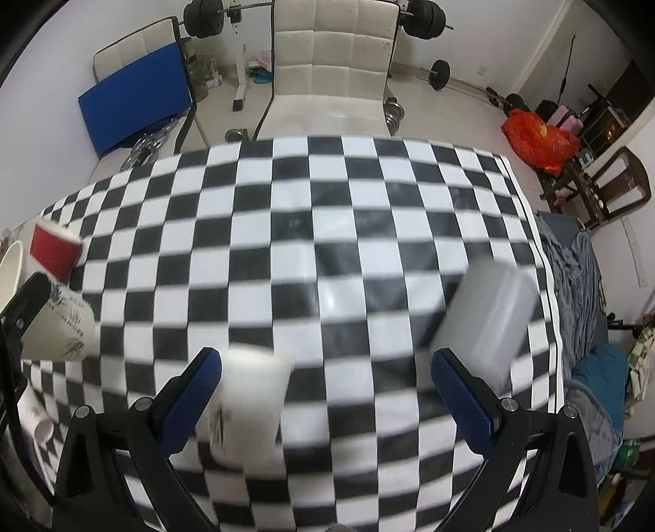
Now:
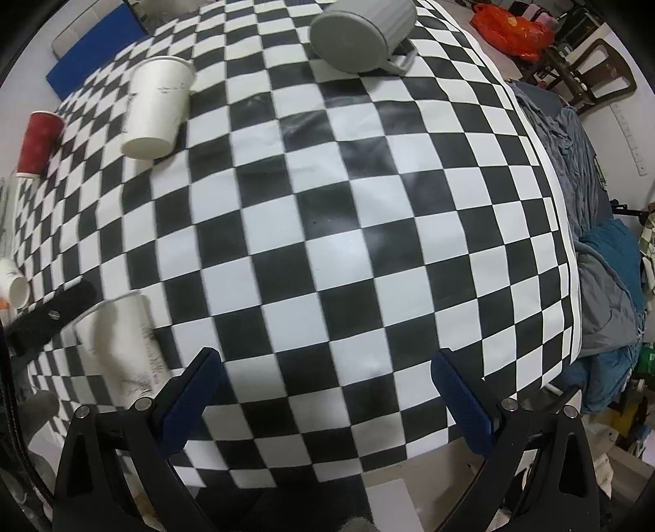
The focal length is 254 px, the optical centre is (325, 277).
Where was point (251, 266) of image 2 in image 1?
out of view
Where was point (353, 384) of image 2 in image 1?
out of view
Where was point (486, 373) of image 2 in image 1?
out of view
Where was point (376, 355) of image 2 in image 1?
out of view
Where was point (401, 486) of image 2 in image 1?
out of view
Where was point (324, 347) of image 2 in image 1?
out of view
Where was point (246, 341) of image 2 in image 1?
out of view
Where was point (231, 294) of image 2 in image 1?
out of view
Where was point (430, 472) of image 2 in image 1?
out of view
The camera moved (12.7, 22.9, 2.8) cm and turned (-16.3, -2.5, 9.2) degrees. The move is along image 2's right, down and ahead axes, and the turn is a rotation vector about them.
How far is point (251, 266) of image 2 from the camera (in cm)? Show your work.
Match in image 1: out of view, so can't triangulate
Depth ≈ 19.1 cm
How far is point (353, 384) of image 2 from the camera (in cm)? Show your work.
Match in image 1: out of view, so can't triangulate
Depth ≈ 19.1 cm
